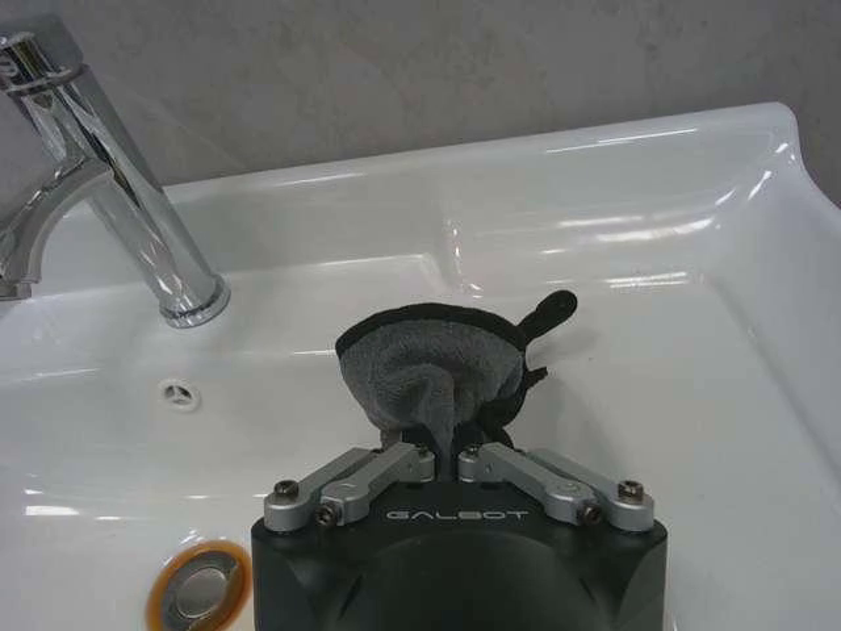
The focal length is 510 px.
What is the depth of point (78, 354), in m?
0.371
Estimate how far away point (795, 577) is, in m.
0.185
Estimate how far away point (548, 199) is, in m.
0.339
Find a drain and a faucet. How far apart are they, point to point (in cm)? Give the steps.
Drain: pixel (179, 395), depth: about 35.4 cm
Faucet: pixel (100, 170), depth: about 28.9 cm
Difference across the image: about 13.8 cm
Depth difference = 35.4 - 28.9 = 6.5 cm
Total distance = sqrt(difference across the image^2 + depth difference^2) = sqrt(13.8^2 + 6.5^2) = 15.3 cm
